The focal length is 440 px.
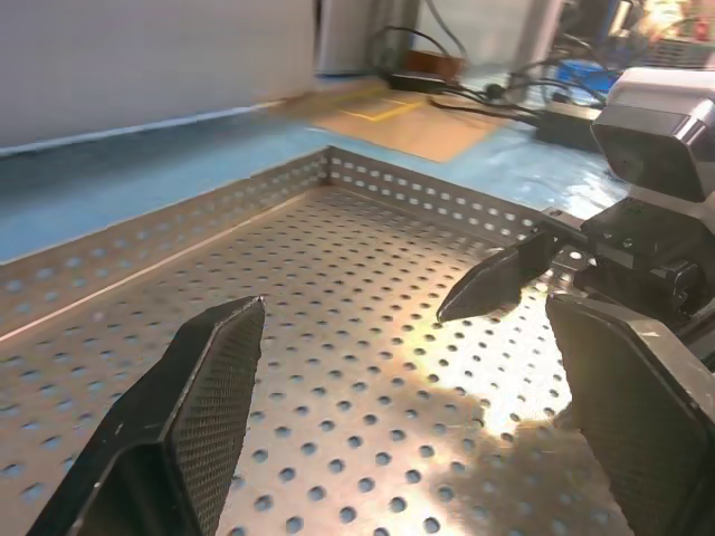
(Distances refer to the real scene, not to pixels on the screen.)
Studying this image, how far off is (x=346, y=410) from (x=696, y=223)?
7.01 inches

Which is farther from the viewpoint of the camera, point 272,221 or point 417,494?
point 272,221

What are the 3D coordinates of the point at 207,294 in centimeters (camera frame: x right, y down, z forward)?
(-9.7, 1.5, 27.9)

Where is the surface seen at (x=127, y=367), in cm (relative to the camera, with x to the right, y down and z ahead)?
(-11.9, 5.0, 22.3)

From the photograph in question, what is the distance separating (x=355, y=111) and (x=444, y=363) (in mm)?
568

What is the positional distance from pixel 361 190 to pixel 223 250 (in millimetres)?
166

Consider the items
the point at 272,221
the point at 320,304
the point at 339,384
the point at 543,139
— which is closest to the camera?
the point at 339,384

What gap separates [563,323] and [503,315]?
206mm

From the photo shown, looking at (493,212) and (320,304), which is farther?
(493,212)

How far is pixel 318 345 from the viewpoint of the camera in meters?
0.25

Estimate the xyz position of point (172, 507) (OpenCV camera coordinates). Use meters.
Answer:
(-0.027, 0.034, 0.062)

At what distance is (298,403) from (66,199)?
0.956 ft

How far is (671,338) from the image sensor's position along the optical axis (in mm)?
73

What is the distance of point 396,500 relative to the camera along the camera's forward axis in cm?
18.1

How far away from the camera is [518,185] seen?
0.51 m

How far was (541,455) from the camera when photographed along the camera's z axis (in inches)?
8.06

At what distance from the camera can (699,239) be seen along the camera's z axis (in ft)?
0.61

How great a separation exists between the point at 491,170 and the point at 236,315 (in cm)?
51.6

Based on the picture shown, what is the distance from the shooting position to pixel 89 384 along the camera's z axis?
8.35 inches

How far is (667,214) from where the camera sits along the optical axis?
0.20m

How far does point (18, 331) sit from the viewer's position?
23.4cm

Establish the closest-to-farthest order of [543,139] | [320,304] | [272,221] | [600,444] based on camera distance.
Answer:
[600,444], [320,304], [272,221], [543,139]
